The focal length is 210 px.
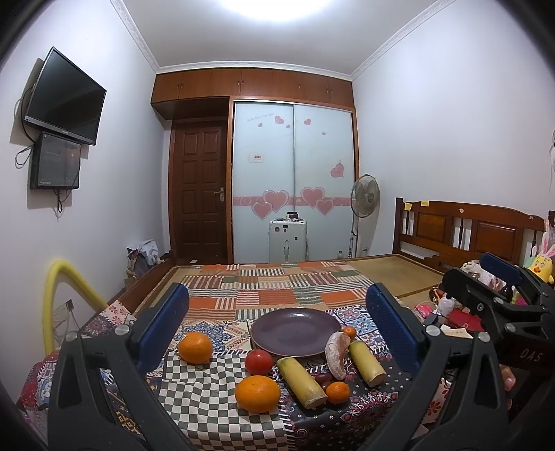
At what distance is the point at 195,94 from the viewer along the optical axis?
2013 millimetres

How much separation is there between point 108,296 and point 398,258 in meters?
2.43

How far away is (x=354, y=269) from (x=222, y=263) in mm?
1801

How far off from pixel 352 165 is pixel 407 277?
1646 millimetres

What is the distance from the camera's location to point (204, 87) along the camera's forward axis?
2.02 meters

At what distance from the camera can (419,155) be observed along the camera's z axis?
1.40 m

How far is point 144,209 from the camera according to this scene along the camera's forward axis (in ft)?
6.88

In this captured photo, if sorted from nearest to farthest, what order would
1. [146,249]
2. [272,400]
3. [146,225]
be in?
[272,400] < [146,249] < [146,225]

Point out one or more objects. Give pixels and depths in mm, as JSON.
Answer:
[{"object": "big orange", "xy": [257, 394], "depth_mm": 213}]

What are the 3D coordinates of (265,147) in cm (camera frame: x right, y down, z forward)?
(-14.2, -85.5, 227.1)

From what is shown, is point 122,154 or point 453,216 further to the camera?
point 122,154

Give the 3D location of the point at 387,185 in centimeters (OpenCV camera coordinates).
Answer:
(108.9, -38.0, 189.9)

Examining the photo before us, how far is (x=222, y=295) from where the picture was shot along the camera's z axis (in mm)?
1024

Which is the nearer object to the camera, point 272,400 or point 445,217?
point 272,400

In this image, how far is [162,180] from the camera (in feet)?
8.68

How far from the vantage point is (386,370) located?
27.8cm

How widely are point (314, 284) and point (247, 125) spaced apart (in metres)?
1.88

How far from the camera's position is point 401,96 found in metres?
1.48
